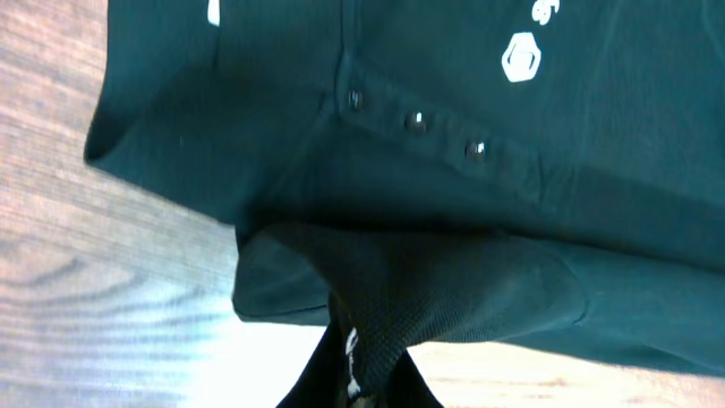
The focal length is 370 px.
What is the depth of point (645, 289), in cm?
24.6
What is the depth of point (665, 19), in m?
0.211
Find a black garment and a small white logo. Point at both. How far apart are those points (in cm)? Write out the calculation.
Black garment: pixel (514, 194), depth ≈ 22.1 cm
Small white logo: pixel (522, 56), depth ≈ 20.2 cm
Difference across the image ≈ 7.6 cm
Depth difference = 22.1 - 20.2 = 1.9 cm
Straight-line distance = sqrt(difference across the image^2 + depth difference^2) = sqrt(7.6^2 + 1.9^2) = 7.8 cm
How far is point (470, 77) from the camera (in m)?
0.199
